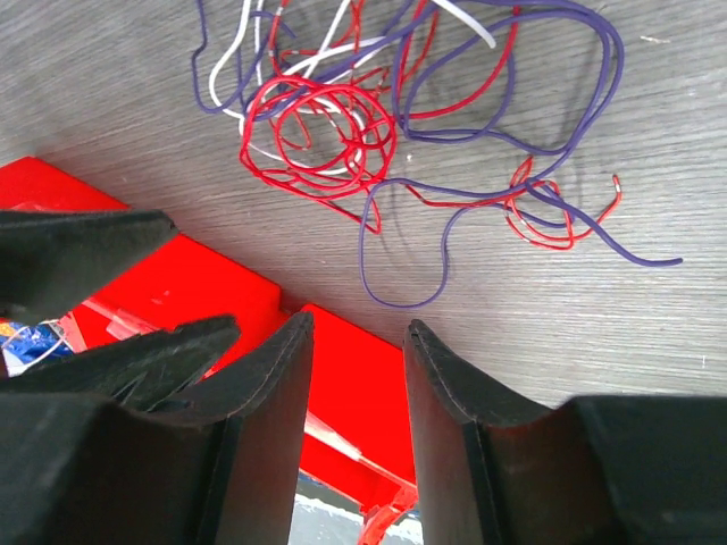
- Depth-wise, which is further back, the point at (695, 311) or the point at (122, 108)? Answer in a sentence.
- The point at (122, 108) lies farther out.
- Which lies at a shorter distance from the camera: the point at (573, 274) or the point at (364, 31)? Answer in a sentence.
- Pretty sure it's the point at (364, 31).
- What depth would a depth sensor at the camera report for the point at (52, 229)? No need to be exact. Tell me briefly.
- About 0.16m.
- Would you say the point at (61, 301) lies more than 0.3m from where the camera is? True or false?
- False.
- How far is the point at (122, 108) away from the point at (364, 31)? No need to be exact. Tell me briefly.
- Roughly 0.17m in a straight line.
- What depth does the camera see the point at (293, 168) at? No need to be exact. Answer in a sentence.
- The camera is 0.21m from the point at (293, 168).
